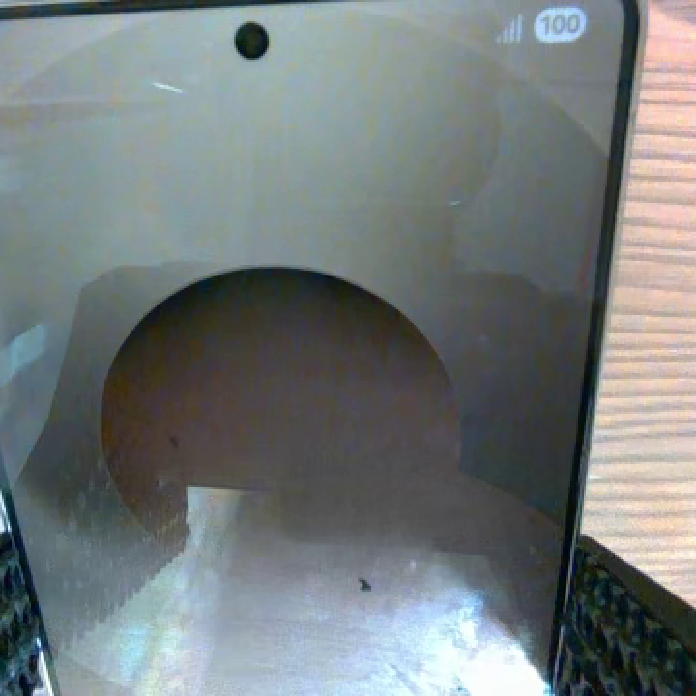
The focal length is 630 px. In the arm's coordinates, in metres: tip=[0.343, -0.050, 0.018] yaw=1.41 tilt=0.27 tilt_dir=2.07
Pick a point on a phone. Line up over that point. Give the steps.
Phone: pixel (273, 196)
Where the gripper would land: (303, 570)
Offset right in the image ≈ -0.006 m
Offset up in the image ≈ 0.056 m
Image right, in the arm's axes = (cos(yaw), sin(yaw)) = (cos(1.41), sin(1.41)) = (0.160, 0.987)
Image up, in the arm's axes = (-sin(yaw), cos(yaw)) = (-0.987, 0.160)
Move = offset right × image right + offset up × image up = -0.006 × (0.160, 0.987) + 0.056 × (-0.987, 0.160) = (-0.056, 0.003) m
New position = tip + move = (0.343, -0.050) + (-0.056, 0.003) = (0.287, -0.047) m
Distance to move = √((-0.056)² + 0.003²) = 0.056 m
Lined up before moving (within 0.02 m)? 0.056 ≥ 0.02, so no
